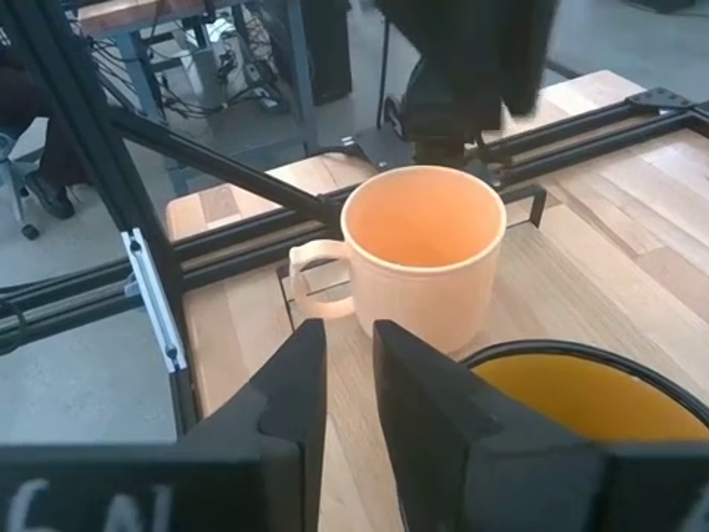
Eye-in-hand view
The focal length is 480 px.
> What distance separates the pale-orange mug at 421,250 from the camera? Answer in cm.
31.5 centimetres.
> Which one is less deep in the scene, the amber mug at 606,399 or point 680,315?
The amber mug at 606,399.
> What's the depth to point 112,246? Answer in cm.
191.1 centimetres.
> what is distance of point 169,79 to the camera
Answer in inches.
110.4 inches.
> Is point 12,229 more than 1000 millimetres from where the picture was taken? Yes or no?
Yes.
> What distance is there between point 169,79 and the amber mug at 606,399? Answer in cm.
310.8 centimetres.
